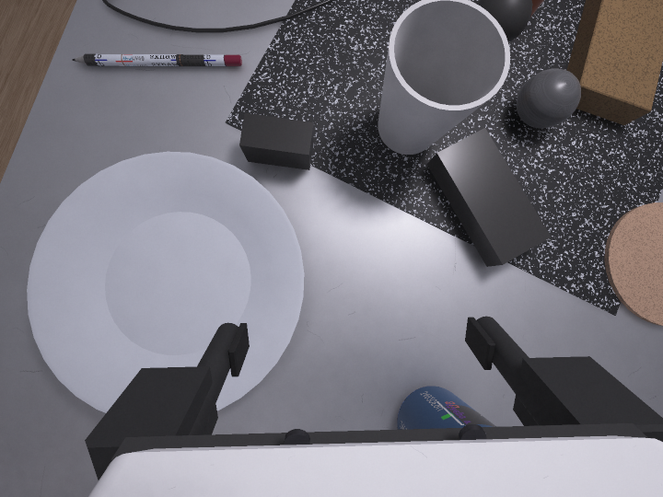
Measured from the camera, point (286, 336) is 23.6 cm away.
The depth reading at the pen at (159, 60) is 26.9 cm.
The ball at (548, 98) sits 24.8 cm from the camera.
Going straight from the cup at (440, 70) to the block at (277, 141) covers 12.8 cm.
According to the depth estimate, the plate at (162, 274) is 25.4 cm from the camera.
